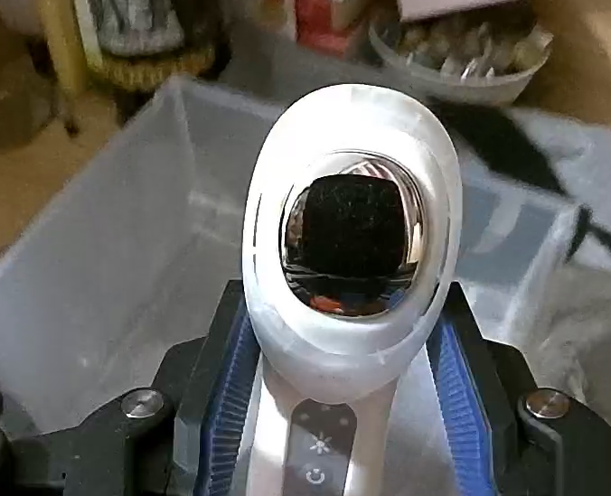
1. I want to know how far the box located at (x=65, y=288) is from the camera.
189 millimetres
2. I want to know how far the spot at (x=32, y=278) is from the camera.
174 millimetres
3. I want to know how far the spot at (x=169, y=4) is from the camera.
243 millimetres
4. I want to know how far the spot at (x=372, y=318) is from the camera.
104 millimetres
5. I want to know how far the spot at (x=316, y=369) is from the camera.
113 millimetres
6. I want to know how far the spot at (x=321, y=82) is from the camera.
298 millimetres
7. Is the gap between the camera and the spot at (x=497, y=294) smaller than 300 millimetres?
Yes
